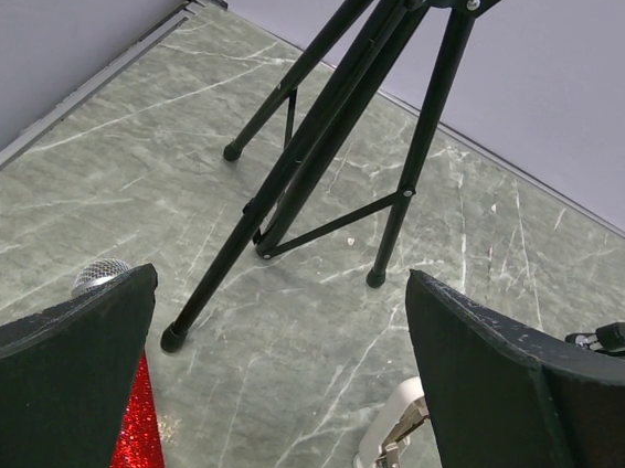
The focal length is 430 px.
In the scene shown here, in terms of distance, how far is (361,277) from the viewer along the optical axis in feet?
1.533

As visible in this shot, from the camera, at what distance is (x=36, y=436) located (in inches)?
3.18

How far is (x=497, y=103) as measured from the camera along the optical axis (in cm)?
65.0

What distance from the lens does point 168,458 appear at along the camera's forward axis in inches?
12.40

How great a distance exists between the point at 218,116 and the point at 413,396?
1.240ft

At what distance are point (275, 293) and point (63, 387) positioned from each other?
33.0 centimetres

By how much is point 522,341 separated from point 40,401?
95mm

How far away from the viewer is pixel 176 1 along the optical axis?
2.031ft

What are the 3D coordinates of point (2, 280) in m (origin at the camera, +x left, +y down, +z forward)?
(0.247, 0.037, 0.333)

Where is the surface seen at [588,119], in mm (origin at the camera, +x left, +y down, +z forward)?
(-391, -163, 620)

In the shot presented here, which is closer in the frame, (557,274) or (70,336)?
(70,336)

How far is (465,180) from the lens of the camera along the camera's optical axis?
627mm

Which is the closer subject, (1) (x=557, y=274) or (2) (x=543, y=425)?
(2) (x=543, y=425)

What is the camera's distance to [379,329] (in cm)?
44.2

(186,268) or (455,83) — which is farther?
(455,83)

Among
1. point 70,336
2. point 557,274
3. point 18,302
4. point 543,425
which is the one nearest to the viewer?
point 543,425

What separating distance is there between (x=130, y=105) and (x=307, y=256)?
0.259 m

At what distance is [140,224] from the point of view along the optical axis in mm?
402

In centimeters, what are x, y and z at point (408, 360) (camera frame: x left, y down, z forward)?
(-9.5, 12.6, 43.6)

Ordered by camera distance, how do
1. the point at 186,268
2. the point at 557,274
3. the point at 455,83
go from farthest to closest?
the point at 455,83
the point at 557,274
the point at 186,268

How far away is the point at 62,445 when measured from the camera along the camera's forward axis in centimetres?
9.0

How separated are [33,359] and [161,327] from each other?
11.70 inches

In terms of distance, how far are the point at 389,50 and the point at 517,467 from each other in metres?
0.211
